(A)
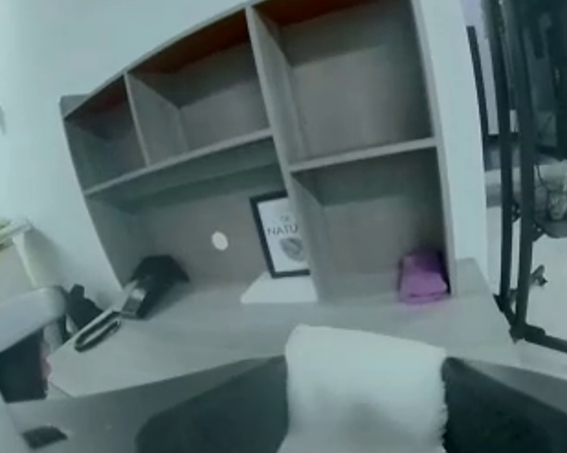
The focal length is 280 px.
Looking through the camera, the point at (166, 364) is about 20.1 in away.
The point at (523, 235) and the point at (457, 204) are 22.1 in apart.
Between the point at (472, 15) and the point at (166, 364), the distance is 155.4 in.
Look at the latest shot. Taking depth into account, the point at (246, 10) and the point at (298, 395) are 20.2 in apart.
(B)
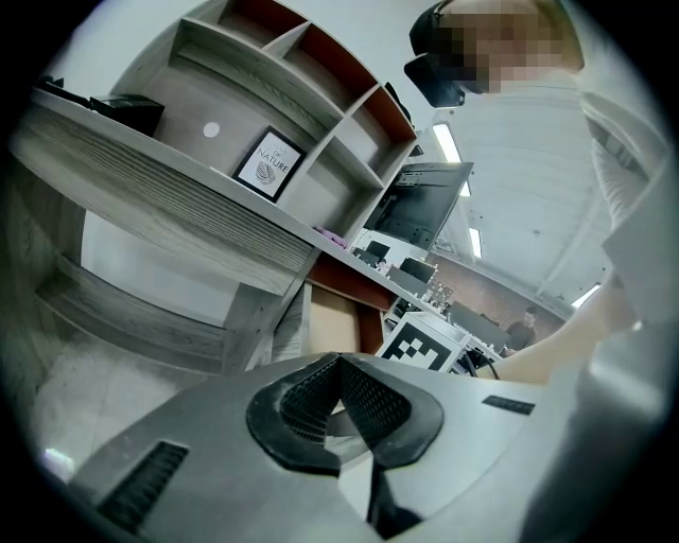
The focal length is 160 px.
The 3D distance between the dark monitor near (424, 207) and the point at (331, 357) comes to 42.8 in.
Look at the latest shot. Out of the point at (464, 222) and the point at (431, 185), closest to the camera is the point at (431, 185).
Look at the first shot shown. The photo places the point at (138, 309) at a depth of 27.9 in.
